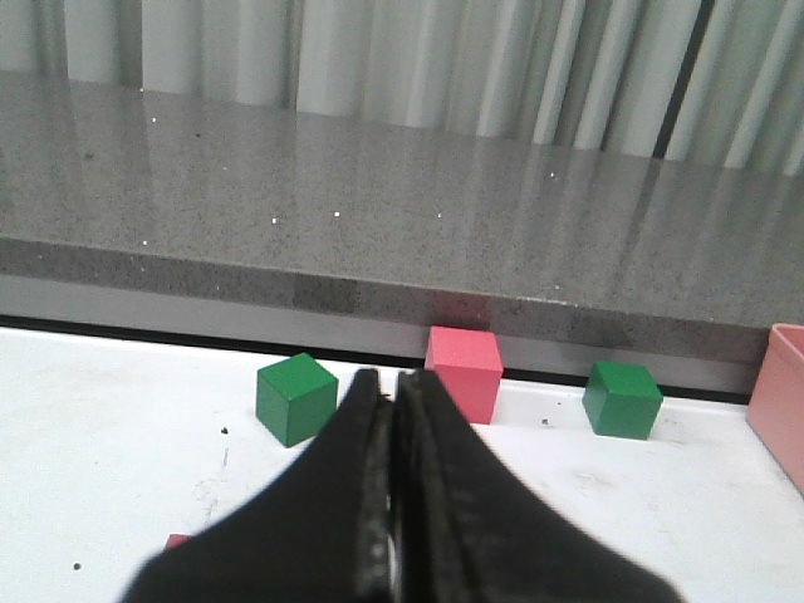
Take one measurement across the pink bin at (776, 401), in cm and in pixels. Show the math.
Actual size ≈ 11.8 cm
Opposite edges: (775, 324), (775, 457)
Size in the image = 457 − 324 = 133 px
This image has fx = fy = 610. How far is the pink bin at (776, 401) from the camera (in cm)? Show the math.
Distance from the camera = focal length × actual size ÷ size in the image = 610 × 11.8 ÷ 133 = 54.1 cm
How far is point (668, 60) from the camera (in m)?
1.08
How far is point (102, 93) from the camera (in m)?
1.03
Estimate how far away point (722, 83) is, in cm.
111.4
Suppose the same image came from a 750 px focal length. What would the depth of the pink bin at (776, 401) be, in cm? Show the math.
Distance from the camera = focal length × actual size ÷ size in the image = 750 × 11.8 ÷ 133 = 66.5 cm
